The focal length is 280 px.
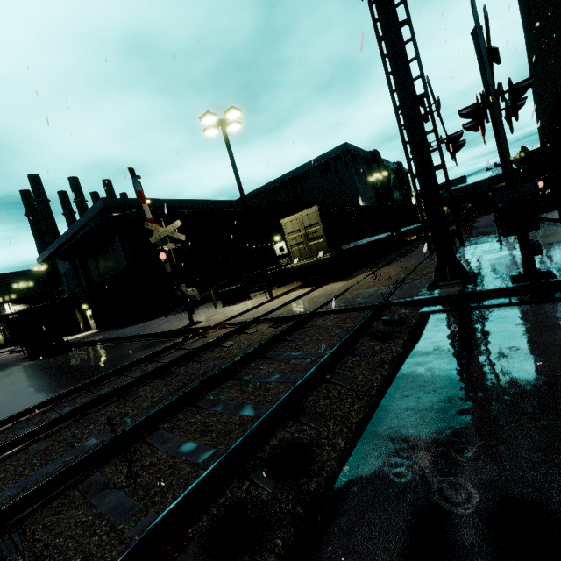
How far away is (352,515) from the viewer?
217cm

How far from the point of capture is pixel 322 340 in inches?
245

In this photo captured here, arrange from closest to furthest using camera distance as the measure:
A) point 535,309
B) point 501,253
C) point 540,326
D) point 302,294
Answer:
point 540,326 < point 535,309 < point 501,253 < point 302,294

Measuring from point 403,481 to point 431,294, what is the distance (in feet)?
17.4

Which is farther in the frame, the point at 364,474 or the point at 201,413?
the point at 201,413

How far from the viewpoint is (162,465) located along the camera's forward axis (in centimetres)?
335

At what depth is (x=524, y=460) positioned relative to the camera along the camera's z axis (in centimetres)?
222

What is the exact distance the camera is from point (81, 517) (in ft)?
9.36

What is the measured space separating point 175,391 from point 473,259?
34.5 ft

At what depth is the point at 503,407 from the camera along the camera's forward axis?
2.86m

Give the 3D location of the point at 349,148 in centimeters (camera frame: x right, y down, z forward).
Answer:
(1000, -1918, 4078)

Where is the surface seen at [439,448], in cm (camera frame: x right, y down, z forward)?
(146, 154, 257)

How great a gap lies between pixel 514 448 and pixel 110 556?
3468 millimetres

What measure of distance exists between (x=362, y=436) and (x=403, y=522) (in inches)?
39.7

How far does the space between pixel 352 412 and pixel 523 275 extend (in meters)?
5.18

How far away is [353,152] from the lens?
4294 cm

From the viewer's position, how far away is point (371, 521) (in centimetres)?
208

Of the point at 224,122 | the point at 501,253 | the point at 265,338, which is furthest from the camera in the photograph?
the point at 224,122

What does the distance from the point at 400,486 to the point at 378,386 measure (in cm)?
163

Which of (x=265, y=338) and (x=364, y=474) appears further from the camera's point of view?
(x=265, y=338)

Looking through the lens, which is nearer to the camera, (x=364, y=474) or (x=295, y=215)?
(x=364, y=474)

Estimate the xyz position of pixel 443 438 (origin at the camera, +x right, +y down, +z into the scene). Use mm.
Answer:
(1549, 1507, 2672)

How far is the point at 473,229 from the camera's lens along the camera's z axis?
27.3 metres
